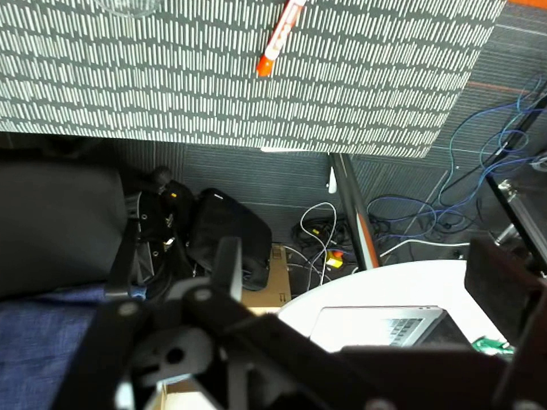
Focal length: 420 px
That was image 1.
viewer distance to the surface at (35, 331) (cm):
99.6
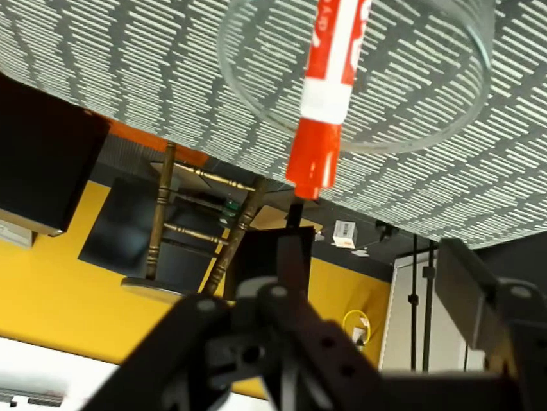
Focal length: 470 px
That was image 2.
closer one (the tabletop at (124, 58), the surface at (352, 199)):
tabletop at (124, 58)
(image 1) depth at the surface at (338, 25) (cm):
53.3
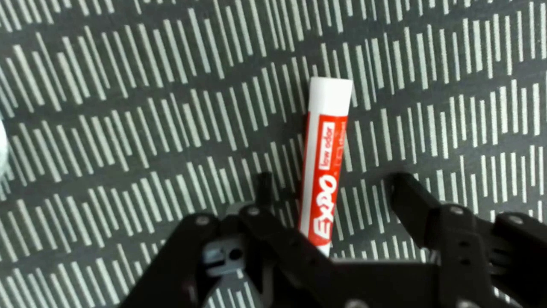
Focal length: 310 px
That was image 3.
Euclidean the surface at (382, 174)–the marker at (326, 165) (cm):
4.1
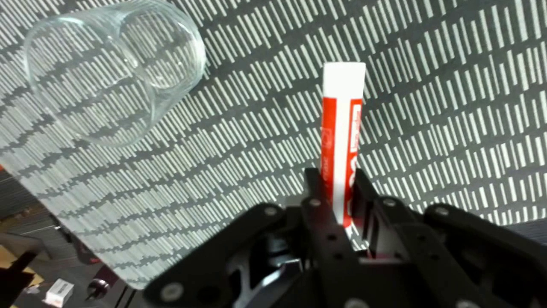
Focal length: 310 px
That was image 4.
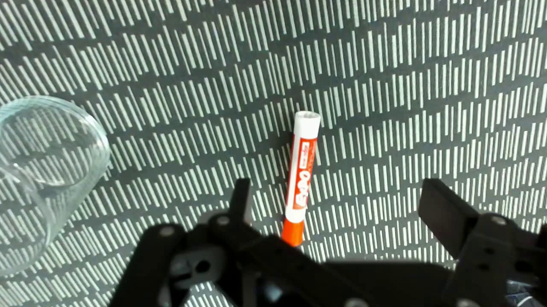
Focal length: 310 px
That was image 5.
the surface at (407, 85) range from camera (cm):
23.5
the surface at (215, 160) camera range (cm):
24.8
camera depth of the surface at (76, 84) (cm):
21.5
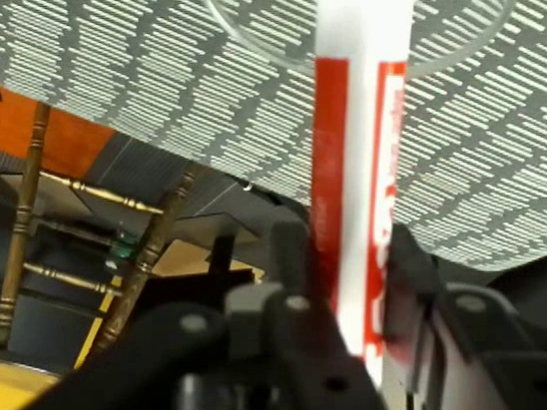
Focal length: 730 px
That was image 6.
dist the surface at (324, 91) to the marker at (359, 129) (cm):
1.0
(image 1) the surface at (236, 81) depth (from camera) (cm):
57.8
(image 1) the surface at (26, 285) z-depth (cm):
104.3
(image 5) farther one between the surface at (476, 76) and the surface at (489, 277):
surface at (476, 76)
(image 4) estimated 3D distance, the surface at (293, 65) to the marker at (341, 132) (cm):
11.6
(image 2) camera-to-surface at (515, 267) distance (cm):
72.4
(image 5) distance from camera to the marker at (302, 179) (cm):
23.7
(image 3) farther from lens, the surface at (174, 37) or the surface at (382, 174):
surface at (382, 174)
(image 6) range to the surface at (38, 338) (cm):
181.6
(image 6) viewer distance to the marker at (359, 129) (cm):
13.9
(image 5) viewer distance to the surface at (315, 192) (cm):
27.0
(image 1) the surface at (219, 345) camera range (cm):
10.0
